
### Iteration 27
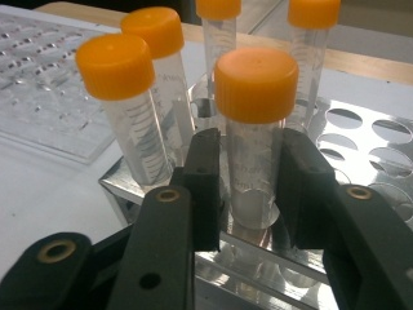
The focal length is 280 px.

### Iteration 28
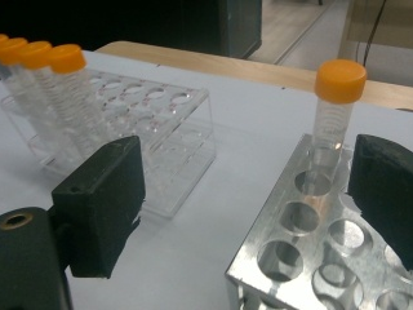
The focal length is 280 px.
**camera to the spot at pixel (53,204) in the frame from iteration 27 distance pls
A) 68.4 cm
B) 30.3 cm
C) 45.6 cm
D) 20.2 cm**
D

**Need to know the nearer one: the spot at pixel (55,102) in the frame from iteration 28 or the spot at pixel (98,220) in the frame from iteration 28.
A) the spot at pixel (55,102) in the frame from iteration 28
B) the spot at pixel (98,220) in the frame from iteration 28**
B

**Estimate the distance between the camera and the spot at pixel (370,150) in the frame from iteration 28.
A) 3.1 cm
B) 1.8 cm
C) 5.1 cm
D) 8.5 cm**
D

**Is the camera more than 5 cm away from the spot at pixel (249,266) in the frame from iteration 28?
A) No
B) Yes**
B

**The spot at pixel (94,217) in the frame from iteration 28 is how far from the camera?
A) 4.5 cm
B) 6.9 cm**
B

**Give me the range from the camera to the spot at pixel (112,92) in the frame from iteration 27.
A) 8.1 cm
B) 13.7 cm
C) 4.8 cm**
A

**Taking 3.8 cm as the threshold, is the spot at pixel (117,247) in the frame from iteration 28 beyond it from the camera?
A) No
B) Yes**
B

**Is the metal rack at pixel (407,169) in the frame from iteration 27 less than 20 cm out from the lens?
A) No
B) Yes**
B

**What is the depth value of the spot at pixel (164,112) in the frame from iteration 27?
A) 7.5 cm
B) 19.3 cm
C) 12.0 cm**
C

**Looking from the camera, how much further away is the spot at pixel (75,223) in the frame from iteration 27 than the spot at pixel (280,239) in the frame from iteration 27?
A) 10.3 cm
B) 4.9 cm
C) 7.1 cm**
A

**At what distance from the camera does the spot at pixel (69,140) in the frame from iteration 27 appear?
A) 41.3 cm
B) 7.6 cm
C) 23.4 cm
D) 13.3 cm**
C

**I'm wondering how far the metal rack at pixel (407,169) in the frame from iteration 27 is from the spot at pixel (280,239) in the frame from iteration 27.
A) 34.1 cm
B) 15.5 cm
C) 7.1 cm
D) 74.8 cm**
C

